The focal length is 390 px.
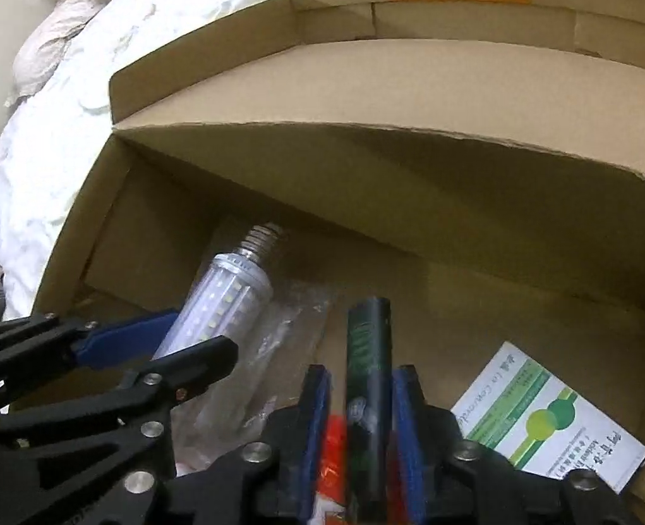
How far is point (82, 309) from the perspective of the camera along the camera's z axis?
184 mm

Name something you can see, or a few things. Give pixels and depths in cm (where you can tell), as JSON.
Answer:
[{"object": "clear plastic bag", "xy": [263, 359]}, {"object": "green-and-white card box", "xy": [546, 415], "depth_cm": 11.6}, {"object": "dark green tube", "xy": [368, 391], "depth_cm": 10.1}]

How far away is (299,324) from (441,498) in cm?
12.2

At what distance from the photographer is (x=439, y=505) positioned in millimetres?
61

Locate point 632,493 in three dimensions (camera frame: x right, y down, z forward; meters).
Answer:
(0.104, 0.079, 0.083)

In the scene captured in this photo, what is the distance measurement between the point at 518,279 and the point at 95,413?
163mm

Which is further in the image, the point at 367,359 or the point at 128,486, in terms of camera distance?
the point at 367,359

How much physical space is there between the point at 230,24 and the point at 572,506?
23.8 cm

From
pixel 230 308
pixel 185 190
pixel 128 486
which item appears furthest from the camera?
pixel 185 190

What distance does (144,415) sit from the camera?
0.106 meters

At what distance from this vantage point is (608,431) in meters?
0.104

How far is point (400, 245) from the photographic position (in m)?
0.165

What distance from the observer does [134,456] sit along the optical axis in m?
0.082

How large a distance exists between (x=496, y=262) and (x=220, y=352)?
0.369 ft

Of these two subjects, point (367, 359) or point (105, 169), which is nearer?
point (367, 359)

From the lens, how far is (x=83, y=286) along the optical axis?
0.601ft

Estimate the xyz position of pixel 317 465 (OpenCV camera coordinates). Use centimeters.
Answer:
(-0.2, 4.5, 7.7)

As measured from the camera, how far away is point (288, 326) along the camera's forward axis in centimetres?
18.0
